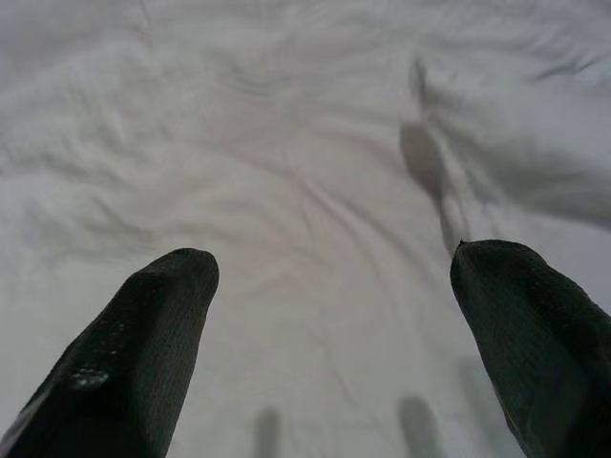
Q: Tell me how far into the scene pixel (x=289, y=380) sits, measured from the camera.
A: The depth is 223 millimetres.
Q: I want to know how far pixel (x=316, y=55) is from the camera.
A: 365 millimetres or so.
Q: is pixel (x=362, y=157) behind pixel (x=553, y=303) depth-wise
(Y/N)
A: Y
